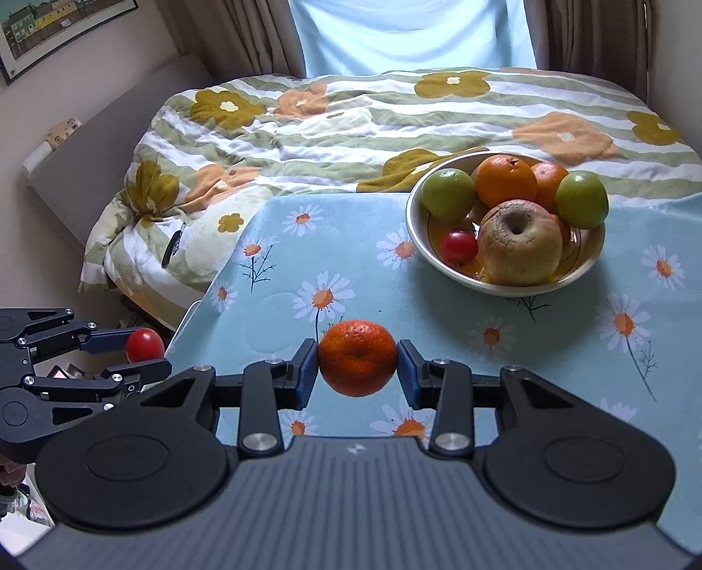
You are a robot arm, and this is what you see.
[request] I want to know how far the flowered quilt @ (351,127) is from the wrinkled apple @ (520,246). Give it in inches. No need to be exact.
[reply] 32
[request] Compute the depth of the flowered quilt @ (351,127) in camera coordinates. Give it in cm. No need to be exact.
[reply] 91
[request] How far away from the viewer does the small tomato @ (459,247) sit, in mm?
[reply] 275
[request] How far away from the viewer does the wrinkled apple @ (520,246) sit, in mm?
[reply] 216
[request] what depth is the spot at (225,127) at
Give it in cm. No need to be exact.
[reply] 104
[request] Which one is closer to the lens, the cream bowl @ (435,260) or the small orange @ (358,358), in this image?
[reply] small orange
